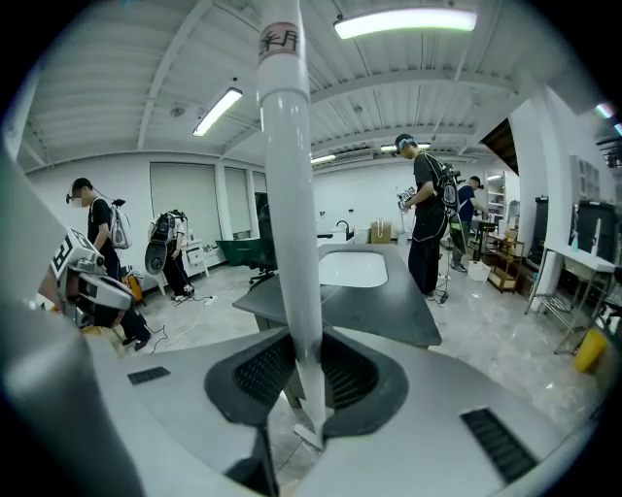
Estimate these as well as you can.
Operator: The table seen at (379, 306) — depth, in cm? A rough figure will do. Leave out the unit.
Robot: 31
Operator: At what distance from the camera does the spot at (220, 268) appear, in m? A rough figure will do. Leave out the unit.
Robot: 3.14
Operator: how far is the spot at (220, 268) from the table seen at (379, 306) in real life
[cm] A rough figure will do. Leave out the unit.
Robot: 364
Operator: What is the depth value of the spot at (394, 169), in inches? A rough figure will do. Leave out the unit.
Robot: 147
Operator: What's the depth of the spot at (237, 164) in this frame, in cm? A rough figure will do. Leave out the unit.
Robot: 333
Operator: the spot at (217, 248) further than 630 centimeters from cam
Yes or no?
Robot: No.
